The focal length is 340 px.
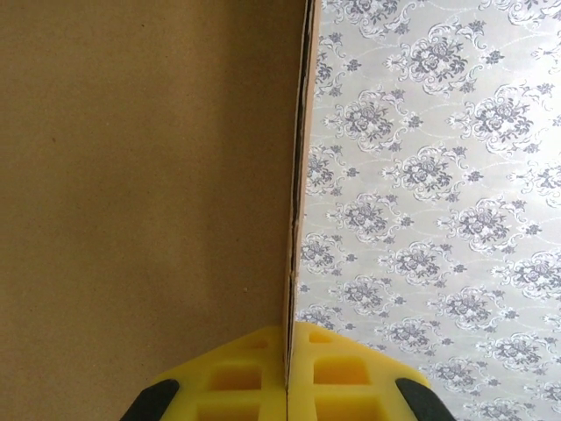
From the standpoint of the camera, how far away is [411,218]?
1.319 feet

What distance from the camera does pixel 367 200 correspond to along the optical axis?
1.341 feet

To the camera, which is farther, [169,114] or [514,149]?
[514,149]

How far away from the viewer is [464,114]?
0.343 metres

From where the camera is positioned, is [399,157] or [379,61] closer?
[379,61]

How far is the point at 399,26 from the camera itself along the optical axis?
1.078 ft

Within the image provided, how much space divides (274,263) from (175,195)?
0.138ft

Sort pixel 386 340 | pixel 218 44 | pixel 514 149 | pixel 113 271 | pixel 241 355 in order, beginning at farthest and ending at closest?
pixel 386 340
pixel 514 149
pixel 113 271
pixel 218 44
pixel 241 355

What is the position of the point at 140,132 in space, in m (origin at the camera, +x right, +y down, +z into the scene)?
(-0.048, -0.027, 0.116)

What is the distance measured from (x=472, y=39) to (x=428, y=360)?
15.94 inches

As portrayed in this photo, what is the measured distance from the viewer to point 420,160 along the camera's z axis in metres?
0.373

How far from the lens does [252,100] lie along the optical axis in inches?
4.30

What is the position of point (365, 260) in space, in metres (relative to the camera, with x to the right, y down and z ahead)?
(0.108, 0.065, 0.443)

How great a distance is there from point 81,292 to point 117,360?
0.101ft

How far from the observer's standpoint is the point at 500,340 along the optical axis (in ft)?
1.419

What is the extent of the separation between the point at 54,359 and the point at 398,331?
0.434m

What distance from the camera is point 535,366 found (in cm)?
43.3

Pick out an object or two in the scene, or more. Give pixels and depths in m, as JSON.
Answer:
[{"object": "panel", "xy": [148, 175], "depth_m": 0.120}]
